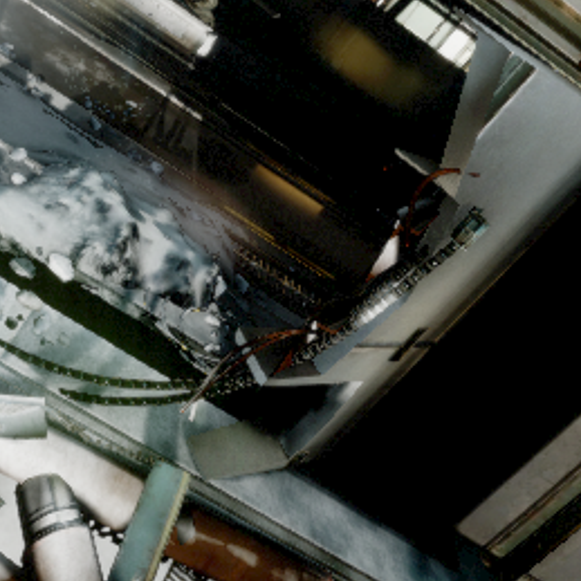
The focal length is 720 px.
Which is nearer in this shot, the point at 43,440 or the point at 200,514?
the point at 43,440

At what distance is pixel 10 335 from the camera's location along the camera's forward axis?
12.8 feet

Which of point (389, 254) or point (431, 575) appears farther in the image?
point (431, 575)

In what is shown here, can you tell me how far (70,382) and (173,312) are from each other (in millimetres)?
1040

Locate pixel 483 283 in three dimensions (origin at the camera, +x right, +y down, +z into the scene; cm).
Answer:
(103, -7, 393)

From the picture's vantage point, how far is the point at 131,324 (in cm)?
454

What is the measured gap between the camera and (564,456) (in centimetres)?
477

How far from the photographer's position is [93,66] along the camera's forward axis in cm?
761

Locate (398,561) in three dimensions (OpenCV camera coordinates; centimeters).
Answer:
(63, 150, 464)

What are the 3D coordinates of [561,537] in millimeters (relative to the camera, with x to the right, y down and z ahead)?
(1708, 1467, 4977)

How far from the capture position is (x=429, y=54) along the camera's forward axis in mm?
11422

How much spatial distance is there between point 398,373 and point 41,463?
193 cm

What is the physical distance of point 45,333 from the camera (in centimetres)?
407

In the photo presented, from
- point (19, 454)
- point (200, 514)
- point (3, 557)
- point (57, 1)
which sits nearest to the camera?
point (3, 557)

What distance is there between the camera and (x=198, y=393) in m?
3.53

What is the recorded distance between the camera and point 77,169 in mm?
4945

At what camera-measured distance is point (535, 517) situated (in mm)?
5060

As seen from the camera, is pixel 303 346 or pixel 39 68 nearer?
pixel 303 346

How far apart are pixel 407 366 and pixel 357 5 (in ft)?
26.9

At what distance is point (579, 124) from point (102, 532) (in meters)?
2.98

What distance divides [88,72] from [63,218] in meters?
3.47

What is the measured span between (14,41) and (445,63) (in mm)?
7175

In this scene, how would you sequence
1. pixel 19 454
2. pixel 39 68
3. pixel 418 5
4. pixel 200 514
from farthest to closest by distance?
pixel 418 5 → pixel 39 68 → pixel 200 514 → pixel 19 454
